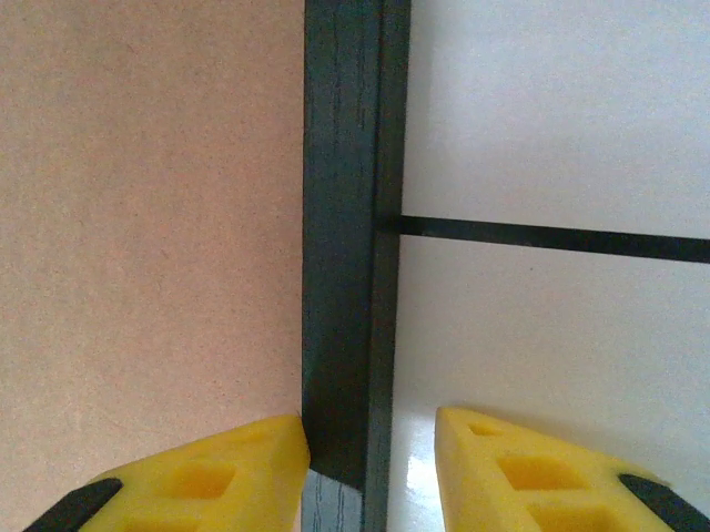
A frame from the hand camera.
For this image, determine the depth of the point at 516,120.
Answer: The point at 516,120 has a depth from the camera of 7.8 cm.
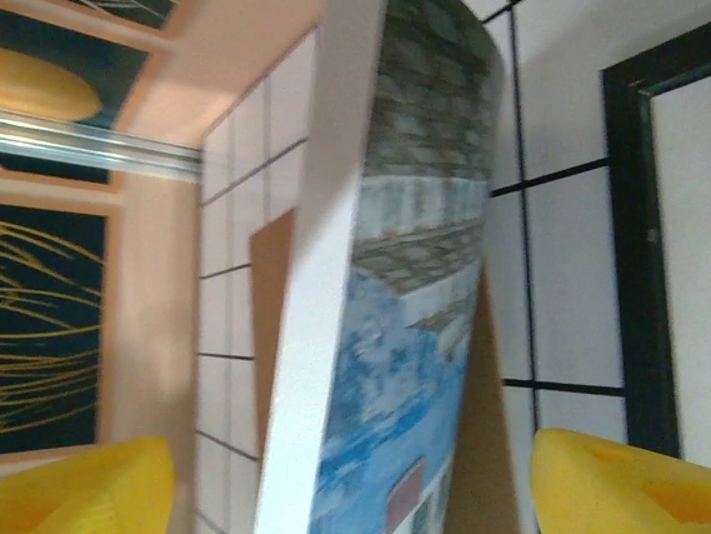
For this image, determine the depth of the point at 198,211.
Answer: The point at 198,211 has a depth from the camera of 74.3 cm.
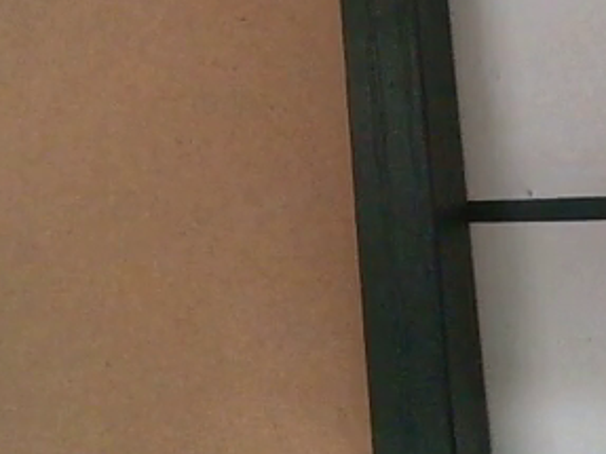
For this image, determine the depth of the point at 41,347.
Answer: The point at 41,347 has a depth from the camera of 20.3 cm.
